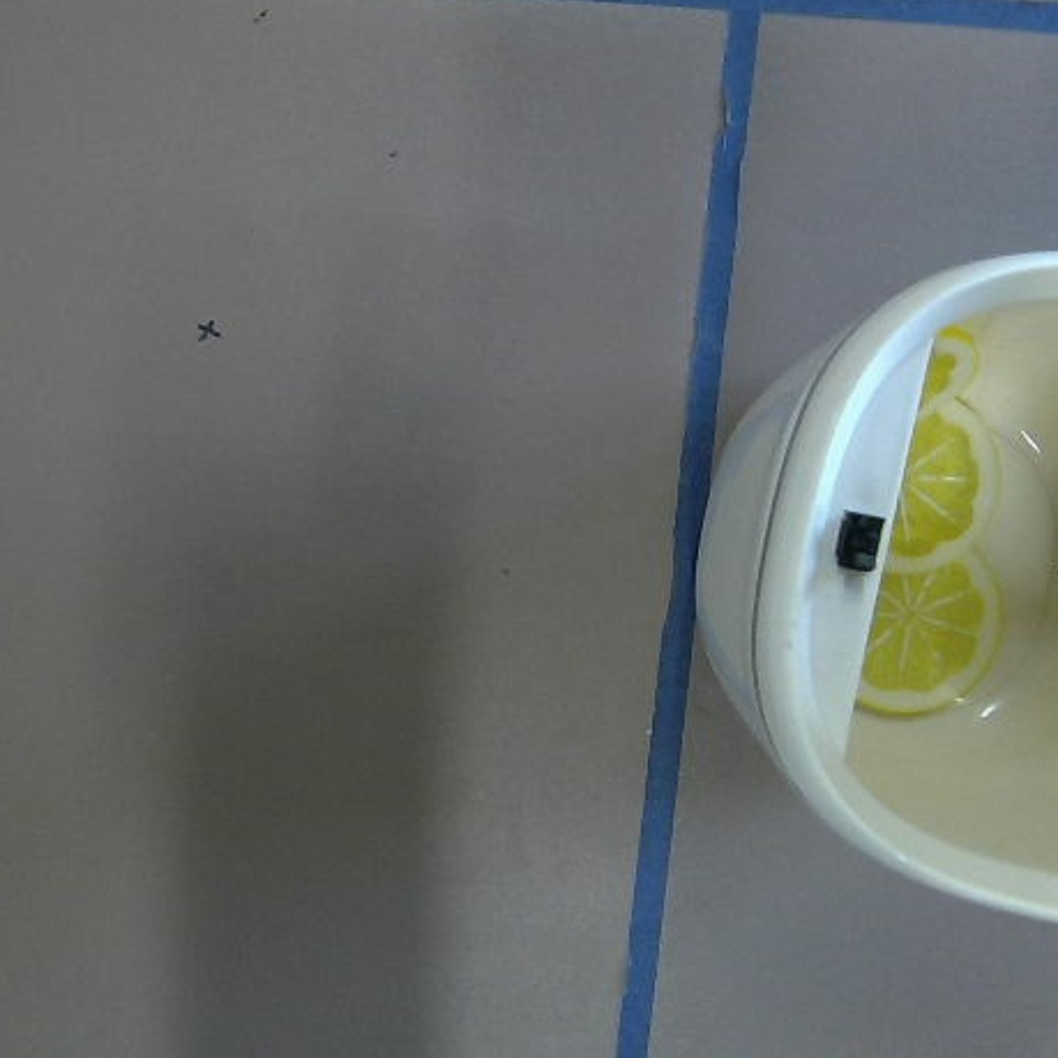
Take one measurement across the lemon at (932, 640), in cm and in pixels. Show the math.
Actual size ≈ 4.9 cm
Endpoints: (918, 710), (949, 563)
Size in the image = sqrt((949 - 918)^2 + (710 - 563)^2) = 150 px
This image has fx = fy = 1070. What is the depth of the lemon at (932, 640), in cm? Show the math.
Depth = focal length * actual size / size in the image = 1070 * 4.9 / 150 = 35.0 cm
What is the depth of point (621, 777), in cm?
35.6
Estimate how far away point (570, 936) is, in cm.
35.8
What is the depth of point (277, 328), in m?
0.360
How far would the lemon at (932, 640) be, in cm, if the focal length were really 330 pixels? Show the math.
Depth = focal length * actual size / size in the image = 330 * 4.9 / 150 = 10.8 cm
